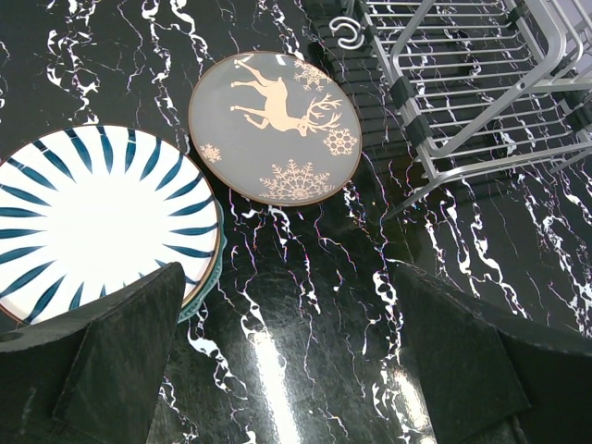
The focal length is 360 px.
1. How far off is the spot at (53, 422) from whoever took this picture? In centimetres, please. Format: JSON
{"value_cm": 6.9}
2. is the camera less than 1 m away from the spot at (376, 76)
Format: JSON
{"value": true}
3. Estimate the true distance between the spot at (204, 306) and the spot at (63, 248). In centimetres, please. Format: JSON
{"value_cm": 14.1}
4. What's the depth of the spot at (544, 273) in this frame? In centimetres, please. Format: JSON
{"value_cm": 51.4}
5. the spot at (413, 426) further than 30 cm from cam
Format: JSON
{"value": true}
